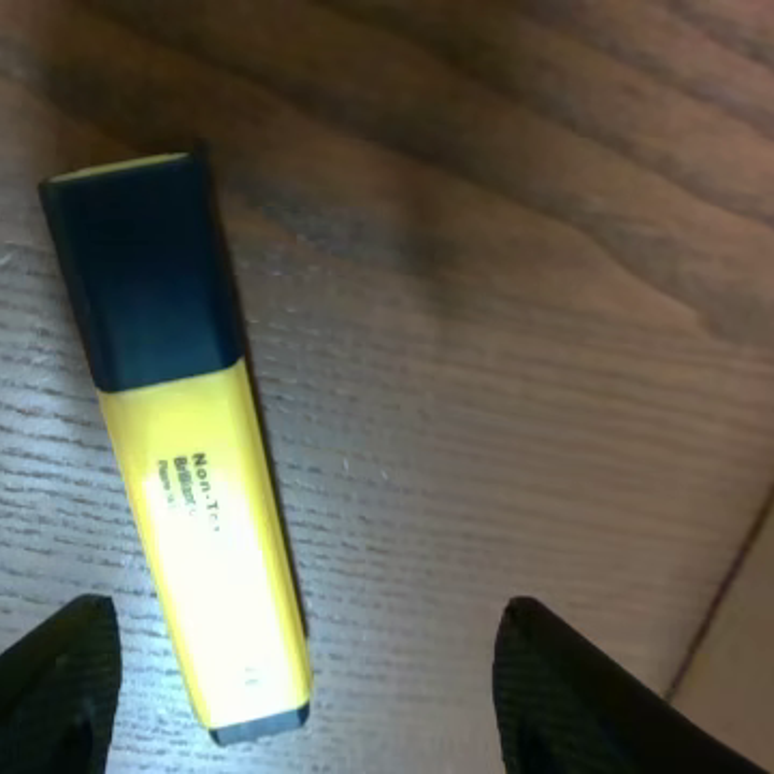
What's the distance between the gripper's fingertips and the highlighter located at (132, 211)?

Close to 64mm.

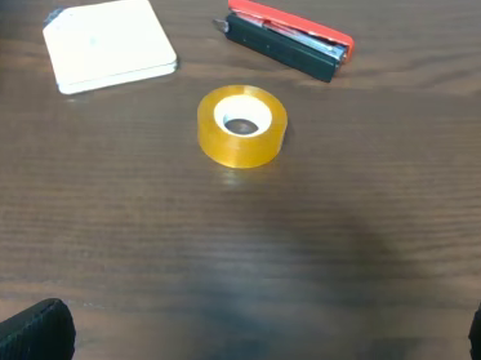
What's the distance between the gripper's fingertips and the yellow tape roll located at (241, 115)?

Close to 192mm.

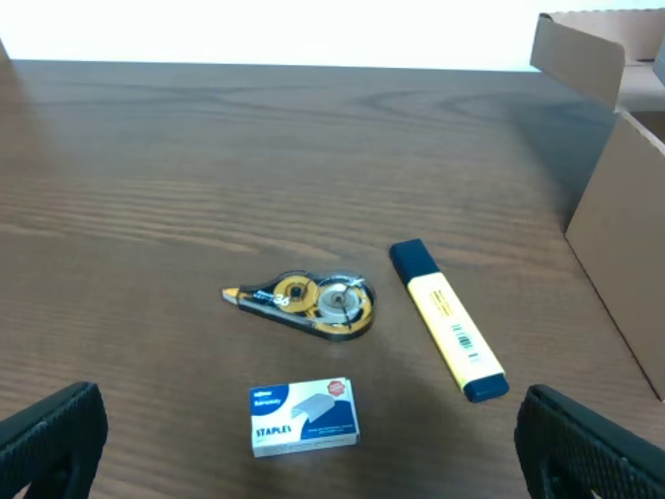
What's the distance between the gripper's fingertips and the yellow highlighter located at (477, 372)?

Close to 173mm.

